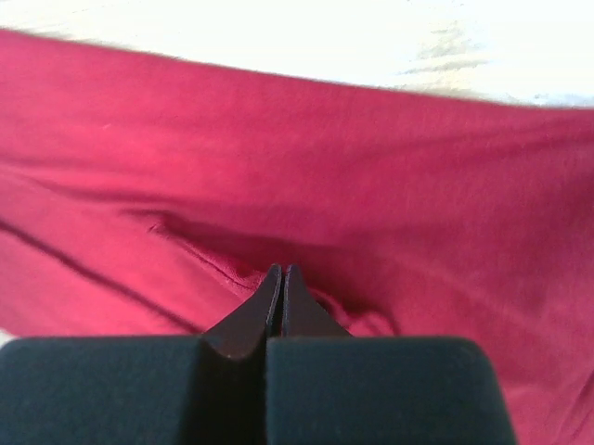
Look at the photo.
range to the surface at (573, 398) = 16.5 cm.
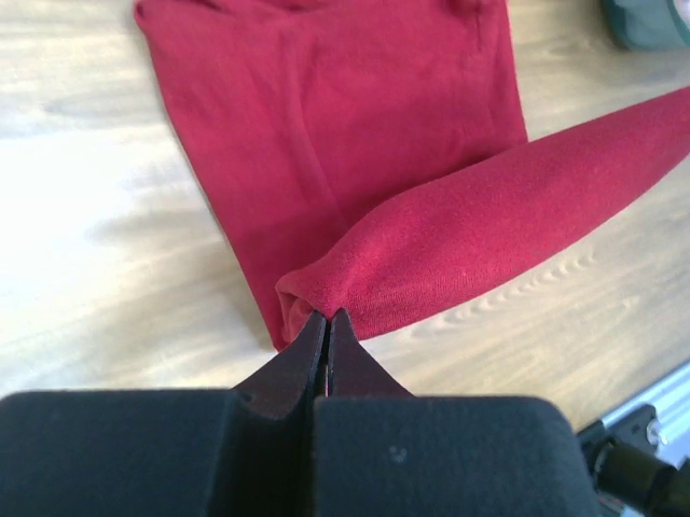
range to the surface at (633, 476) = 43.8 cm.
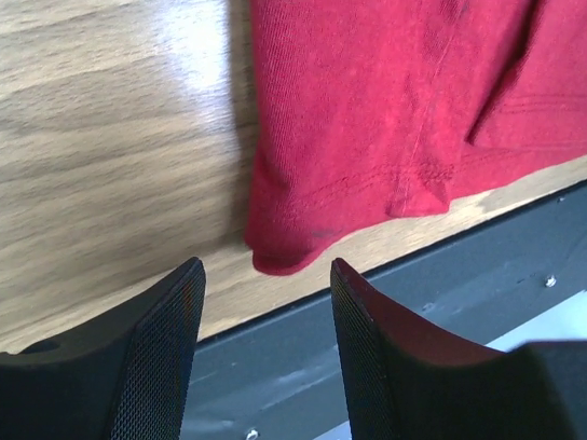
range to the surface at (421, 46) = 14.8 cm.
